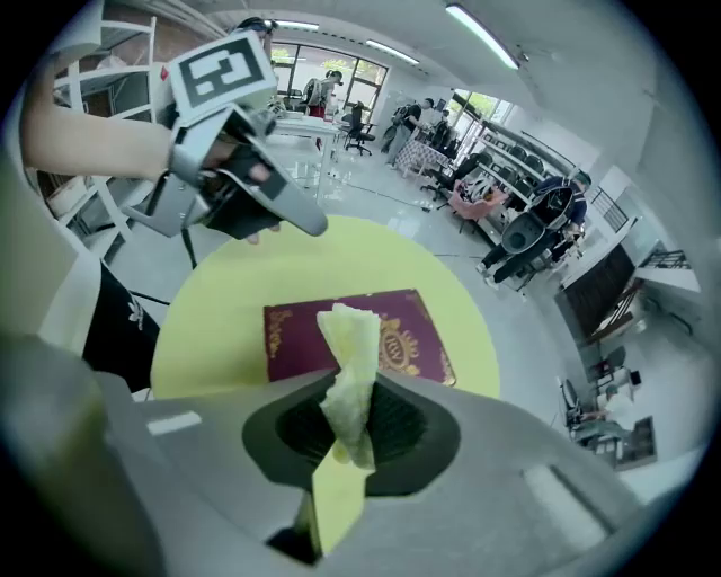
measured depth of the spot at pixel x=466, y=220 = 2.71 m
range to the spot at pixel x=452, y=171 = 2.74 m
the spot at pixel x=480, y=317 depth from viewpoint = 0.35 m
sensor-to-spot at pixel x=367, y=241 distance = 0.37 m
